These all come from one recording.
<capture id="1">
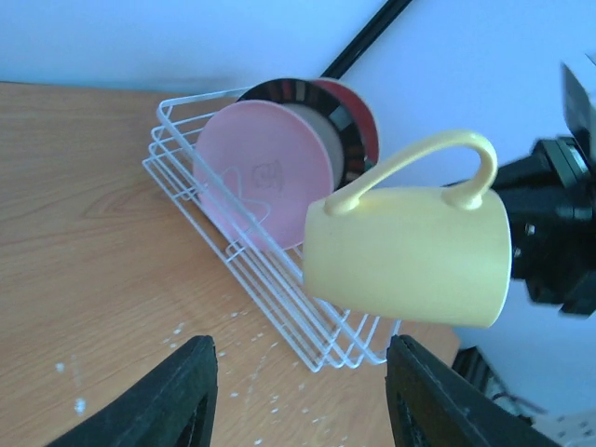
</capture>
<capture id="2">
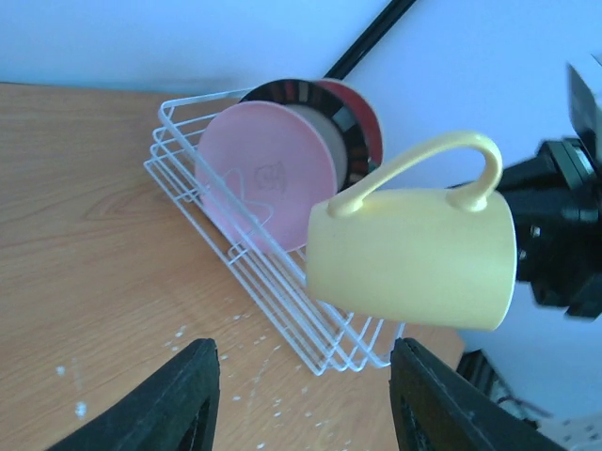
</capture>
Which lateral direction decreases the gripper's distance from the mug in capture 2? right
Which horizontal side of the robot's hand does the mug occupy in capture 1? right
